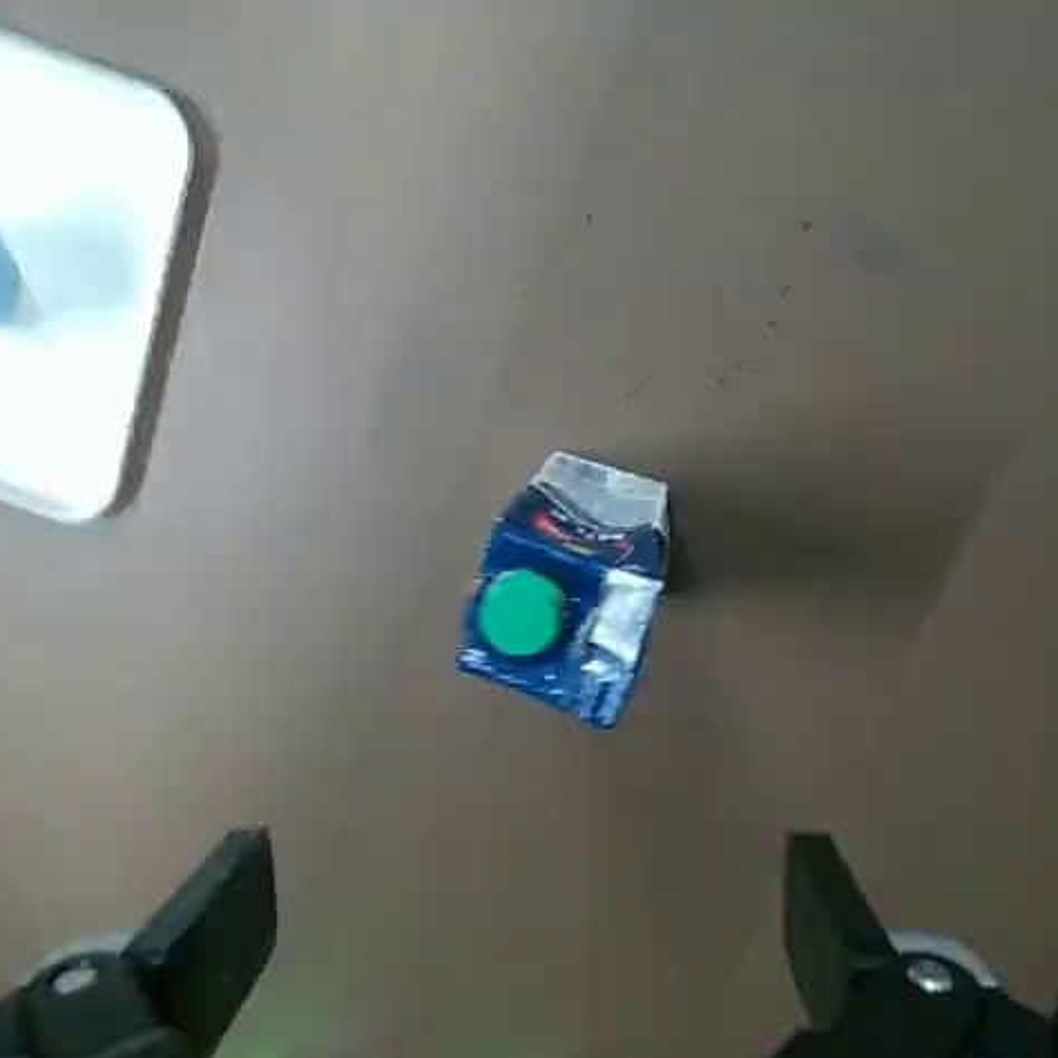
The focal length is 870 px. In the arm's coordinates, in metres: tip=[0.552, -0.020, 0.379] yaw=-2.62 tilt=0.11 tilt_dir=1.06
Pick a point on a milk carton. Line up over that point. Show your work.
Milk carton: pixel (561, 592)
Going straight down, the gripper lands at: (607, 598)
Offset right in the picture ≈ -0.019 m
Offset up in the picture ≈ 0.002 m
Picture right, in the arm's axes = (cos(yaw), sin(yaw)) = (cos(-2.62), sin(-2.62)) = (-0.867, -0.498)
Picture up, in the arm's axes = (-sin(yaw), cos(yaw)) = (0.498, -0.867)
Move = offset right × picture right + offset up × picture up = -0.019 × (-0.867, -0.498) + 0.002 × (0.498, -0.867) = (0.017, 0.008) m
Target = tip + move = (0.552, -0.020) + (0.017, 0.008) = (0.569, -0.012) m
Length of the move = √(0.017² + 0.008²) = 0.019 m
Lined up before moving (within 0.02 m)? 0.019 < 0.02, so yes
